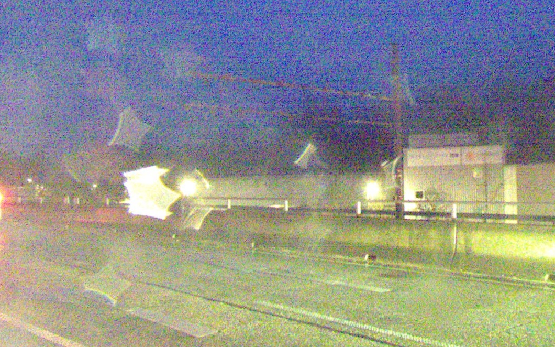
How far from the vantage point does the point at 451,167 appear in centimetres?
4873

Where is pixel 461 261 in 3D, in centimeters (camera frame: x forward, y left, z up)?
(837, -306, -143)

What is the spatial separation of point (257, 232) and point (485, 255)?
231 inches

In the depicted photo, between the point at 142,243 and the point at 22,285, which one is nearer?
the point at 22,285

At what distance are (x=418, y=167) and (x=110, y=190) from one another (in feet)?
137

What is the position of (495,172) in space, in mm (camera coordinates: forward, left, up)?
(47630, -20812, 132)

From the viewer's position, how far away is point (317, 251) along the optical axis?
1091cm

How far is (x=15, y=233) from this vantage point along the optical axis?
19844mm

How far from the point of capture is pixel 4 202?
68.0 feet

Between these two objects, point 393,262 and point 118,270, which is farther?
point 118,270

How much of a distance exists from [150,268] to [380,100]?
69.7ft

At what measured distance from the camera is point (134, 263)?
10751 millimetres

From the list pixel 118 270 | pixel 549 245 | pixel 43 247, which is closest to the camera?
pixel 549 245

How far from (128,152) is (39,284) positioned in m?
66.1

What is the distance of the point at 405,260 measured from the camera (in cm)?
915

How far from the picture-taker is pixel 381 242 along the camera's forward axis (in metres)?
9.79

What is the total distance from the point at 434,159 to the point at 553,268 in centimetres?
4346

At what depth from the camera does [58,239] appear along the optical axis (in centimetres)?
1713

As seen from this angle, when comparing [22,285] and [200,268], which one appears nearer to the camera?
[22,285]

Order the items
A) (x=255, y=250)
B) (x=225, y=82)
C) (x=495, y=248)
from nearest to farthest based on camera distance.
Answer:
1. (x=495, y=248)
2. (x=255, y=250)
3. (x=225, y=82)

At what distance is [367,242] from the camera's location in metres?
10.0

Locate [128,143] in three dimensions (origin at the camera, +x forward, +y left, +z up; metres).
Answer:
(72.81, 19.54, 3.81)

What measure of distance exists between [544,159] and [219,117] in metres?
30.5
